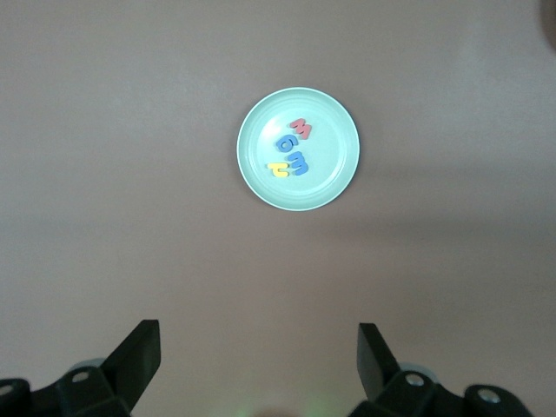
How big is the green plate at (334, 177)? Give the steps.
Actual size: about 20.2 cm
Edges: (242, 121), (353, 176)
Apparent size = sqrt((353 - 242)^2 + (176 - 121)^2) = 124 px
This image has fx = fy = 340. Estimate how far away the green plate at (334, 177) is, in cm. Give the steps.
Distance from the camera = focal length * actual size / apparent size = 340 * 20.2 / 124 = 55.4 cm
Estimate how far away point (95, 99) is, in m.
0.57
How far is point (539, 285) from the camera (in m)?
0.61
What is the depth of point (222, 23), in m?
0.54
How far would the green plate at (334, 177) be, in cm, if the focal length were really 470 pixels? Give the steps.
Distance from the camera = focal length * actual size / apparent size = 470 * 20.2 / 124 = 76.6 cm
